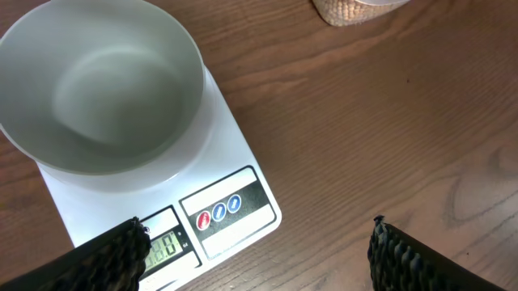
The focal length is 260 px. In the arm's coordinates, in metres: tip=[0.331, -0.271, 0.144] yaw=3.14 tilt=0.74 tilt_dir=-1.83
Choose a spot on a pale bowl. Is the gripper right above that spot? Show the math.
Pale bowl: at (96, 89)
Spot straight below the gripper: (223, 223)
Gap right in the image ≈ -0.102 m
Gap up in the image ≈ 0.099 m
Image right, in the arm's axes = (cos(yaw), sin(yaw)) = (cos(3.14), sin(3.14)) = (-1.000, 0.002)
Image up, in the arm's axes = (-sin(yaw), cos(yaw)) = (-0.002, -1.000)
Move = gap right · image right + gap up · image up = -0.102 · (-1.000, 0.002) + 0.099 · (-0.002, -1.000) = (0.102, -0.099) m
New position = tip + move = (0.331, -0.271) + (0.102, -0.099) = (0.433, -0.370) m
Distance to move = √(0.102² + (-0.099)²) = 0.142 m
Lined up (within 0.02 m)? 0.142 ≥ 0.02, so no
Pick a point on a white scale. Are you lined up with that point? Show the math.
White scale: at (242, 230)
Spot straight below the gripper: (223, 223)
Gap right in the image ≈ 0.016 m
Gap up in the image ≈ -0.005 m
Image right, in the arm's axes = (cos(yaw), sin(yaw)) = (cos(3.14), sin(3.14)) = (-1.000, 0.002)
Image up, in the arm's axes = (-sin(yaw), cos(yaw)) = (-0.002, -1.000)
Move = gap right · image right + gap up · image up = 0.016 · (-1.000, 0.002) + (-0.005) · (-0.002, -1.000) = (-0.016, 0.005) m
New position = tip + move = (0.331, -0.271) + (-0.016, 0.005) = (0.315, -0.266) m
Distance to move = √((-0.016)² + 0.005²) = 0.017 m
Lined up (within 0.02 m)? 0.017 < 0.02, so yes
